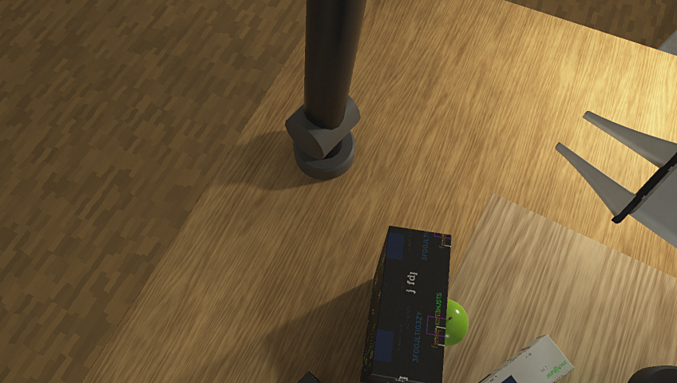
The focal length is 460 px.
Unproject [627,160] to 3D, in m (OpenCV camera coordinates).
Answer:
(0.466, -0.049, 0.742)

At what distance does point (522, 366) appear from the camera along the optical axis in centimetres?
58.2

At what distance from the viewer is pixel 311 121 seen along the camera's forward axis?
0.612m

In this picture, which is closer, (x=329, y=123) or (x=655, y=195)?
(x=655, y=195)

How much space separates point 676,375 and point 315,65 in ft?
1.921

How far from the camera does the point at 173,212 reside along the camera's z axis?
1.628 m

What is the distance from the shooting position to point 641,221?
422 mm

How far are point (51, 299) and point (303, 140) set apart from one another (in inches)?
51.40

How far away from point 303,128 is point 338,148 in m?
0.095

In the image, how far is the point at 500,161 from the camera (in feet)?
2.431

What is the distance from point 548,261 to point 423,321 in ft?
1.116

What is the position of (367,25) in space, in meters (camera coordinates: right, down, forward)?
(0.054, -0.310, 0.857)

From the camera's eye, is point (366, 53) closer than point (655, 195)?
No

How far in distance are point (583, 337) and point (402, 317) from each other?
35.4cm

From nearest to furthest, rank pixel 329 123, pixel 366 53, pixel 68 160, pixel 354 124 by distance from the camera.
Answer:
1. pixel 329 123
2. pixel 354 124
3. pixel 366 53
4. pixel 68 160

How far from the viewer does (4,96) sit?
6.001 feet

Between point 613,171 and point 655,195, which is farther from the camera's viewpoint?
point 613,171

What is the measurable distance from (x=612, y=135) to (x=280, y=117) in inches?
19.54

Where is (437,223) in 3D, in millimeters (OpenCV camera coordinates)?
(151, 49, 698)

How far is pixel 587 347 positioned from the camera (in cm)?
62.5

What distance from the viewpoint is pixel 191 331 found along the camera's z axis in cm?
63.3

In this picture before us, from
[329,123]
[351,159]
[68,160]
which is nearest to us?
[329,123]

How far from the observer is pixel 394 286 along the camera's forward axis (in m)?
0.435
